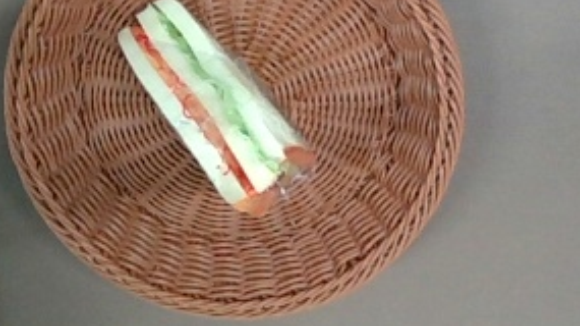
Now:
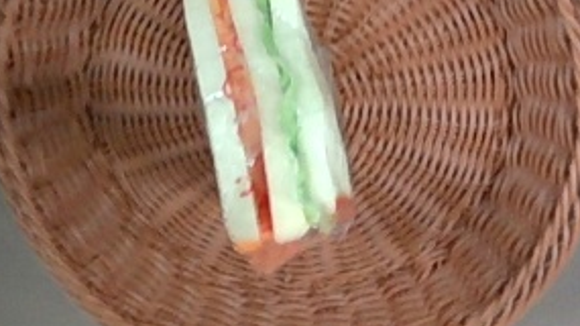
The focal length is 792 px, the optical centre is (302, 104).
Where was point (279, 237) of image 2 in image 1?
[259, 189]
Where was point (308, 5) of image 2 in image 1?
[216, 32]
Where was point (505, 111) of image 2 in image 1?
[382, 40]
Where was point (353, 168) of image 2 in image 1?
[298, 126]
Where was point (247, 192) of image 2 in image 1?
[227, 171]
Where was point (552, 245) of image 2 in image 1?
[448, 116]
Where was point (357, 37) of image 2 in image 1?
[259, 39]
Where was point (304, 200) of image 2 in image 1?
[264, 160]
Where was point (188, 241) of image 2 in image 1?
[213, 227]
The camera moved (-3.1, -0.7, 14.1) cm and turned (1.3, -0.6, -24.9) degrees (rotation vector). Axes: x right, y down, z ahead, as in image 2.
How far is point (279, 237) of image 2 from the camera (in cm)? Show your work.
Match in image 1: (259, 189)
Lens distortion: small
With the camera's turn undone = (259, 189) rotated by (-1.3, 0.6, 24.9) degrees = (231, 182)
Parallax in y = 182 - 237 = -55 px
Pixels from centre = 182 - 104 = 78 px
Depth = (focal length · move down - pixels from centre · move ahead) / parallax = (792 · (-0.7) - 78 · 14.1) / (-55) = (-554.4 - 1099.8) / (-55) = -1654.2 / (-55) = 30.1 cm
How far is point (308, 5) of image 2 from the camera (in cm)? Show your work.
Match in image 1: (216, 32)
Lens distortion: small
With the camera's turn undone = (216, 32) rotated by (-1.3, 0.6, 24.9) degrees = (259, 22)
Parallax in x = 259 - 308 = -49 px
Pixels from centre = 259 - 302 = -43 px
Depth = (focal length · move right - pixels from centre · move ahead) / parallax = (792 · (-3.1) - (-43) · 14.1) / (-49) = (-2455.2 - (-606.3)) / (-49) = -1848.9 / (-49) = 37.7 cm
